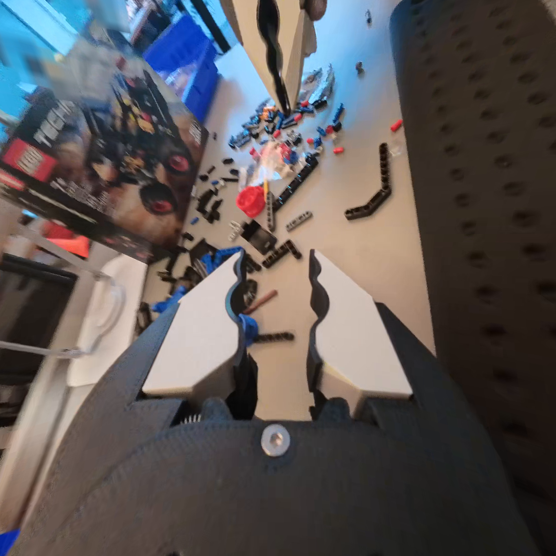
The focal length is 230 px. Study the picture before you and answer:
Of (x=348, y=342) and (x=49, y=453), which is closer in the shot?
(x=348, y=342)

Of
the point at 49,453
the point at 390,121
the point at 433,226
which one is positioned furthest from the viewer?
the point at 49,453

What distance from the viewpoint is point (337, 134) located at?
0.851 feet

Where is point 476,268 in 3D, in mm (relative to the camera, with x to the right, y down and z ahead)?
(113, -6, 133)

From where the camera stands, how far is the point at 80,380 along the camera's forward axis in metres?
0.359

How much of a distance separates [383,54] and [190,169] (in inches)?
12.09

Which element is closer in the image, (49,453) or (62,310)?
(49,453)

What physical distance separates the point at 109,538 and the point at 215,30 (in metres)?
1.732

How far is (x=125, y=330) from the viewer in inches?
13.48

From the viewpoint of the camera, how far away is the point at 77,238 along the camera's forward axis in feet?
9.794

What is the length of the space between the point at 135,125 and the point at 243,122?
161 mm

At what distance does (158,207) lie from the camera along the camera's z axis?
338 millimetres

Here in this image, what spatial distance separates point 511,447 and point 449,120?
0.206 metres

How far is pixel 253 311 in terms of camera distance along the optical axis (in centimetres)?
23.3

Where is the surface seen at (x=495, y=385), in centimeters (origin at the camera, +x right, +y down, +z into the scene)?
(10.5, 5.2, 11.2)

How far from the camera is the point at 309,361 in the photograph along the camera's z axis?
2.95 inches

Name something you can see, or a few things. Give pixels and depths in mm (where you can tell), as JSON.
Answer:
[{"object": "black perforated mat", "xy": [481, 210], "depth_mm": 142}, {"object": "red wheel", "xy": [251, 200], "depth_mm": 273}, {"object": "black angled beam", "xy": [379, 199], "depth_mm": 196}, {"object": "grey table", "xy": [346, 270]}]

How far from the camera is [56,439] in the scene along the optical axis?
0.343 metres
